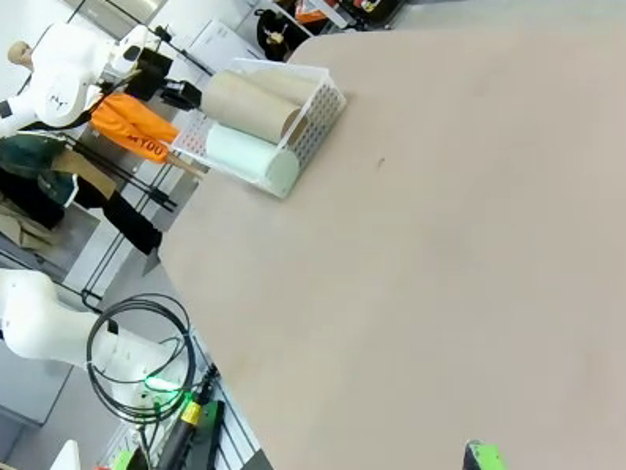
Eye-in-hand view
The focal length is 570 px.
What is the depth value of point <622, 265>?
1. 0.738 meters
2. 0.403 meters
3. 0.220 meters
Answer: 2
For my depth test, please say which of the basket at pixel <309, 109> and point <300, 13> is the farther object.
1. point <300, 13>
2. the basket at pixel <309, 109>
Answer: 1
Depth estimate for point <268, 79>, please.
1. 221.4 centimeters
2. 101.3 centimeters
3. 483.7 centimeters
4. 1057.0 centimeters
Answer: 2
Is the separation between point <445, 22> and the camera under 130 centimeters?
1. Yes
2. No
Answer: 2
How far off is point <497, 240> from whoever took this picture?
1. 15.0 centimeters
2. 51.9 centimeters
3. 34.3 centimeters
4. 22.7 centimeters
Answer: 2
